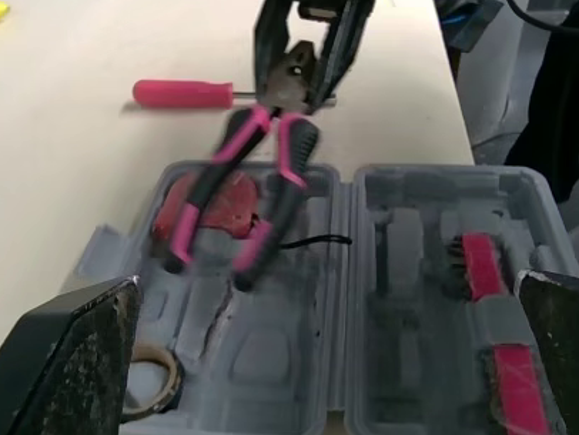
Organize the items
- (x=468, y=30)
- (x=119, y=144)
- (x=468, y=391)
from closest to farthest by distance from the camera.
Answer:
(x=468, y=391) → (x=119, y=144) → (x=468, y=30)

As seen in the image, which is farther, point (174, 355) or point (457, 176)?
point (457, 176)

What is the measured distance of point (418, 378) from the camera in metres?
0.256

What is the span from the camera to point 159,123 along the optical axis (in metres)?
0.467

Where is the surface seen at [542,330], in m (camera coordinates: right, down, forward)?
(0.043, 0.019, 0.094)

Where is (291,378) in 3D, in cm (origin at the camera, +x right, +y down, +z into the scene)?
(0.1, 7.7, 26.7)

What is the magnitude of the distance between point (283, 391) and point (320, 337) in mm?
31

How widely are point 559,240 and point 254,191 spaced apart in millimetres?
173

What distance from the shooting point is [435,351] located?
0.267 meters

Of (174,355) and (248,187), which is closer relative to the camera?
(174,355)

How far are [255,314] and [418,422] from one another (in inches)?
3.97

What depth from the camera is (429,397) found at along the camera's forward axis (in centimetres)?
25.0

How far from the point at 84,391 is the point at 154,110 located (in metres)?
0.435

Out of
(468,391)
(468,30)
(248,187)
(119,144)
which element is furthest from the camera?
(468,30)

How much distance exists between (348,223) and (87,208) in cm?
18.7

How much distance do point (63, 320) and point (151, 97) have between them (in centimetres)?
43.4

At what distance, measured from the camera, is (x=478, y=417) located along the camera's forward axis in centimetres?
24.0

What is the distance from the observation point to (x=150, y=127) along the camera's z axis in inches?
18.29

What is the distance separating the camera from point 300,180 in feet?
0.954

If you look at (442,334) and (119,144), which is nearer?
(442,334)

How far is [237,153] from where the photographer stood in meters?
0.311

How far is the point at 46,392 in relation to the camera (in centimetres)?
6.3

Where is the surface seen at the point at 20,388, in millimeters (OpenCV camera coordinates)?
(-30, 19, 61)
